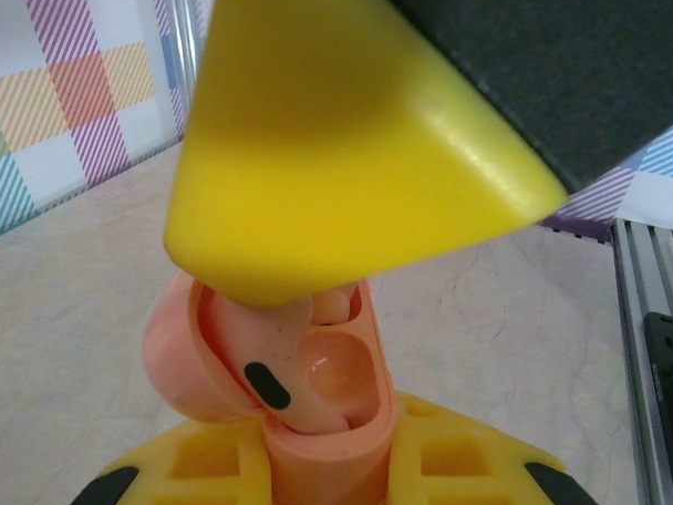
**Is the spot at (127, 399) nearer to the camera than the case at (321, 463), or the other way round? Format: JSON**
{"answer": "case at (321, 463)"}

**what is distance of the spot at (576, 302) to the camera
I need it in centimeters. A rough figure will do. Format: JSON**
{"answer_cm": 49}

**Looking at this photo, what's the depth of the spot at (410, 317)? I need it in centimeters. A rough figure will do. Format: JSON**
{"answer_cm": 45}

